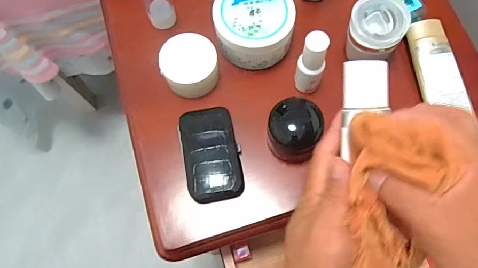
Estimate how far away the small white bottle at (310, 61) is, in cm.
41.7
